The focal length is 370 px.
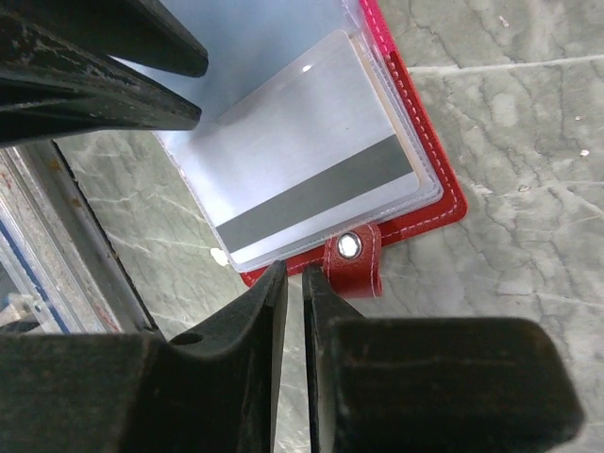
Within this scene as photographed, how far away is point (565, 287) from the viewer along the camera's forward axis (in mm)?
123

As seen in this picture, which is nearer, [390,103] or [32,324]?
[390,103]

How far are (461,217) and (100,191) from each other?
0.593 feet

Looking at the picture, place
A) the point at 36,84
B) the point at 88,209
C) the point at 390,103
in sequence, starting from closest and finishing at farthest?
the point at 36,84 → the point at 390,103 → the point at 88,209

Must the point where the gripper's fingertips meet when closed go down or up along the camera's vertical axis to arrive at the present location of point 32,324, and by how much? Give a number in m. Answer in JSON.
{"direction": "down", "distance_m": 0.060}

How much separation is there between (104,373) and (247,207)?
0.382 feet

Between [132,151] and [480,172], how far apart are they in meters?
0.154

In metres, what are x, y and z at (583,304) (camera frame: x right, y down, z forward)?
(0.091, 0.027, 0.122)

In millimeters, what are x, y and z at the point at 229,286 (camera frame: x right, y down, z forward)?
(-40, 31, 186)

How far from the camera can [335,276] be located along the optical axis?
0.133m

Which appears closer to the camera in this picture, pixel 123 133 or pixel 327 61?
pixel 327 61

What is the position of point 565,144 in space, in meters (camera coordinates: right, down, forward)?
(0.076, -0.023, 0.108)

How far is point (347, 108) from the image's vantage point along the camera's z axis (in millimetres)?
117

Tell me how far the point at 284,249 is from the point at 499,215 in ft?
0.256

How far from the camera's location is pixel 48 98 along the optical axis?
0.087m

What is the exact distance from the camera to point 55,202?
22.7 centimetres

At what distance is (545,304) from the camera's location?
12.7 centimetres

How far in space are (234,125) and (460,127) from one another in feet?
0.256

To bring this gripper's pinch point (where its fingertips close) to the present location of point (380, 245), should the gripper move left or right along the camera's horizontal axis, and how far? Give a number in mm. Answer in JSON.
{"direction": "right", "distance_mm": 29}

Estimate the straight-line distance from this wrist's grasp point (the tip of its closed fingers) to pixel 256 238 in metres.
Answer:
0.021

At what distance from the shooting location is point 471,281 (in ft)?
0.443

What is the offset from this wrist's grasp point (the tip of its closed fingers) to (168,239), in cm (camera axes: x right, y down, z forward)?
(-7.0, -0.9, 4.2)

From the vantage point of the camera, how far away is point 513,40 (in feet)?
0.341

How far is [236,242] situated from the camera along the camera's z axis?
155mm

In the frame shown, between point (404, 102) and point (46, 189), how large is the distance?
0.220m

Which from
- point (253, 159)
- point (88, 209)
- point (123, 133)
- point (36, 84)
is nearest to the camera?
point (36, 84)

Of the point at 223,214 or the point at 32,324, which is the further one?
the point at 32,324
